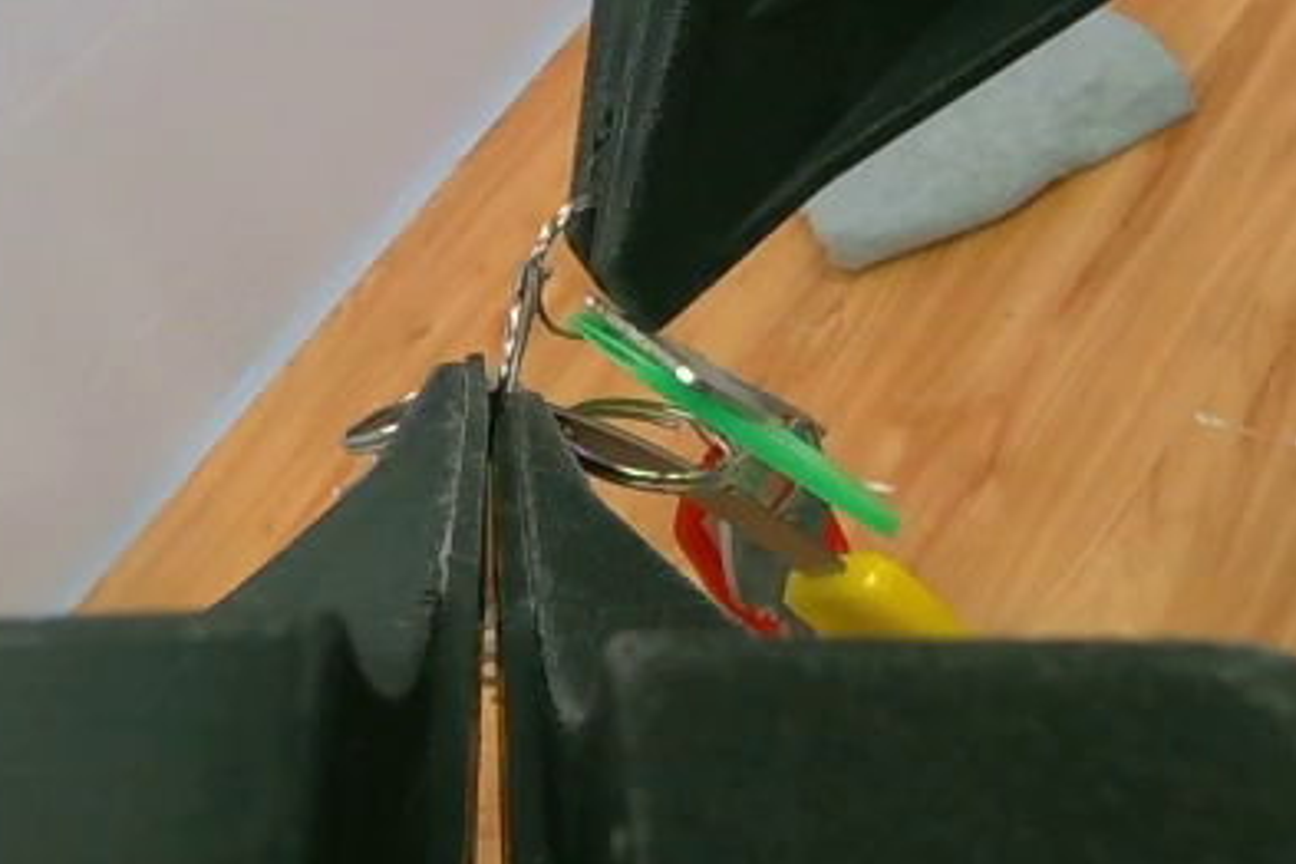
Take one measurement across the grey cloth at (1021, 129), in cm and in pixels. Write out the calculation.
Physical span ≈ 18.9 cm
Edges: (822, 237), (1165, 52)
Apparent span = √((1165 − 822)² + (237 − 52)²) = 390 px
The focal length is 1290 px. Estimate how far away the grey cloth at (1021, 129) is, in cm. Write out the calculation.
Depth = focal length × physical span ÷ apparent span = 1290 × 18.9 ÷ 390 = 62.5 cm
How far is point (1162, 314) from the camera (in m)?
0.566
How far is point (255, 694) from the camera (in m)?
0.034
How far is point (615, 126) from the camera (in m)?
0.146
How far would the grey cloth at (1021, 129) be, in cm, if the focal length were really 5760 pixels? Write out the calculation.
Depth = focal length × physical span ÷ apparent span = 5760 × 18.9 ÷ 390 = 279.1 cm
